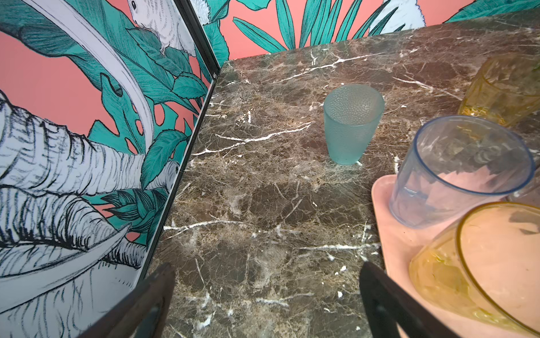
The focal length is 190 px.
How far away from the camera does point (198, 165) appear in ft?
1.419

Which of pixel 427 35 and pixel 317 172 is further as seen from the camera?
pixel 427 35

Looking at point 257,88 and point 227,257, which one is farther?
point 257,88

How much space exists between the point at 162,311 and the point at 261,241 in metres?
0.246

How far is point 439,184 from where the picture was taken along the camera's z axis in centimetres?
17.7

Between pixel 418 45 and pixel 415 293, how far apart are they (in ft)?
1.654

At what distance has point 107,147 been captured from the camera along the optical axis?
324 mm

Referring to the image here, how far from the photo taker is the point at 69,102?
0.270 m

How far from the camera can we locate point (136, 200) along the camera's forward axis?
0.383m

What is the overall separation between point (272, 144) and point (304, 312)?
0.908 ft

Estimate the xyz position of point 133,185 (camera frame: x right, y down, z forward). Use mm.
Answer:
(-270, 29, 375)

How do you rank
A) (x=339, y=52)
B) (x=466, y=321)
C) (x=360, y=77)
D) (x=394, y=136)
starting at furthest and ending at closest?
(x=339, y=52), (x=360, y=77), (x=394, y=136), (x=466, y=321)

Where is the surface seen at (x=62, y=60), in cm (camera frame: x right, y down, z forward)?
(-29.7, -14.5, 26.1)

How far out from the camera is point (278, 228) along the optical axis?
32.8 centimetres

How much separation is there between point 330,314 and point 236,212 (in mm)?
200

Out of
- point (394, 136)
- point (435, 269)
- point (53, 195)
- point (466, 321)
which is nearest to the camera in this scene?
point (435, 269)

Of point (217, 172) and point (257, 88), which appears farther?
point (257, 88)

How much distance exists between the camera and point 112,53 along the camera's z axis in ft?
1.081

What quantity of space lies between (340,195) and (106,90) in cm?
43.6

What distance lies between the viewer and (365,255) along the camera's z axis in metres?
0.285

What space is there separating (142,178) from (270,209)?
275mm

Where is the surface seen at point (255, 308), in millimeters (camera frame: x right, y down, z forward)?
(-22, 185, 282)

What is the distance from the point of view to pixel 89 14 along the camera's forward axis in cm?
29.4
